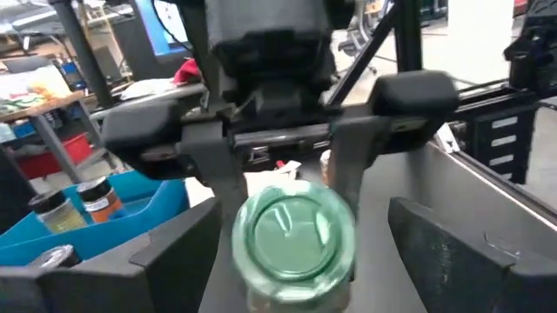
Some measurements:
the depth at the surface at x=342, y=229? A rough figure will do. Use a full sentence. Along the camera's viewing axis, the surface at x=342, y=229 is 0.10 m out.
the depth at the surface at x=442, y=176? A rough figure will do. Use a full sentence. Along the camera's viewing axis, the surface at x=442, y=176 is 0.41 m out.
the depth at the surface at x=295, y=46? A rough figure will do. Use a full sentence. Along the camera's viewing axis, the surface at x=295, y=46 is 0.12 m out.
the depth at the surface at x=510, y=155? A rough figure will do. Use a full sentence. Along the camera's viewing axis, the surface at x=510, y=155 is 0.59 m out.
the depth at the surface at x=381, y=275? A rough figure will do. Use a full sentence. Along the camera's viewing axis, the surface at x=381, y=275 is 0.29 m out.
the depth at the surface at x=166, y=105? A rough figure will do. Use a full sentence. Along the camera's viewing axis, the surface at x=166, y=105 is 0.15 m out.
